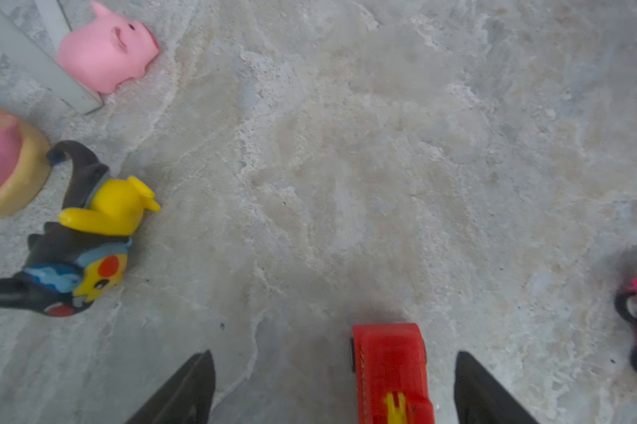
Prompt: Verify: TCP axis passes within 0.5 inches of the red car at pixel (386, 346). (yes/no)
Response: No.

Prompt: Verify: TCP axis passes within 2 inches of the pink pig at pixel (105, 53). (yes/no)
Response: No.

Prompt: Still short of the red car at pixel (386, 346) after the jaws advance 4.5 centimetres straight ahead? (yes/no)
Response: No.

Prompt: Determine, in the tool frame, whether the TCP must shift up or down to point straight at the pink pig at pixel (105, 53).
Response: Up.

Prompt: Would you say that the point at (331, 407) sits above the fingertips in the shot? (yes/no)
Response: No.

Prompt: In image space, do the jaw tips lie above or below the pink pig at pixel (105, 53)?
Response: Below.

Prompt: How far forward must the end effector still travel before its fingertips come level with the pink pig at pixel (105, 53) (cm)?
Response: 11.5 centimetres.

